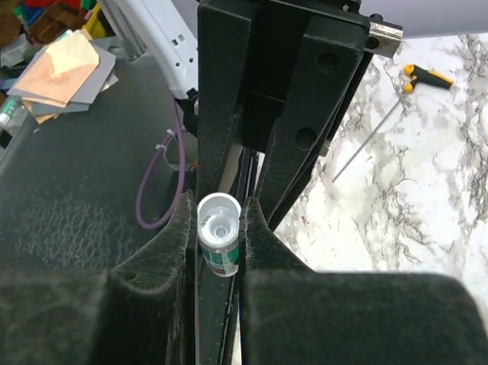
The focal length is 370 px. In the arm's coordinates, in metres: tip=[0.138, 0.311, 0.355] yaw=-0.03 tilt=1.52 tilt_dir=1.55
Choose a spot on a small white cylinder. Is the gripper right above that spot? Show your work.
Small white cylinder: pixel (218, 209)
Where the gripper would land: (299, 353)
Error right in the image ≈ -0.001 m
Error up in the image ≈ -0.008 m (as if seen from straight overhead; perspective puts the point's pixel above the landing spot)
Image right, in the arm's axes = (cos(yaw), sin(yaw)) = (cos(-0.03), sin(-0.03)) = (1.000, -0.030)
Image up, in the arm's axes = (-sin(yaw), cos(yaw)) = (0.030, 1.000)
Move = error right × image right + error up × image up = -0.001 × (1.000, -0.030) + (-0.008) × (0.030, 1.000) = (-0.001, -0.008) m
Goal = tip + move = (0.138, 0.311) + (-0.001, -0.008) = (0.137, 0.303) m
Distance to move = √((-0.001)² + (-0.008)²) = 0.008 m
Lined up (within 0.02 m)? 0.008 < 0.02, so yes
